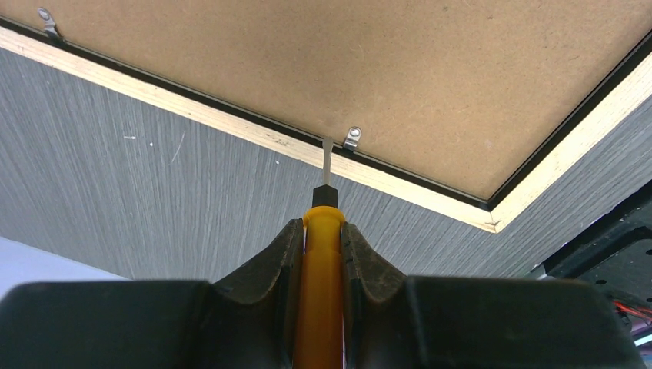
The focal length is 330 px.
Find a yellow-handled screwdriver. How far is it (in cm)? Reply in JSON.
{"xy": [320, 337], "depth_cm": 9.0}
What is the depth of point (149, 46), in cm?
19.0
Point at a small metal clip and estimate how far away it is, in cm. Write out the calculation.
Location: (354, 134)
Edge pixels: (348, 149), (357, 126)
Apparent span = sqrt((357 - 348)^2 + (149 - 126)^2) = 25 px
Physical span ≈ 1.6 cm
Distance = focal length * physical span / apparent span = 330 * 1.6 / 25 = 21.1 cm
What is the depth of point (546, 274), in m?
0.261
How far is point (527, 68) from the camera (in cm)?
15.7
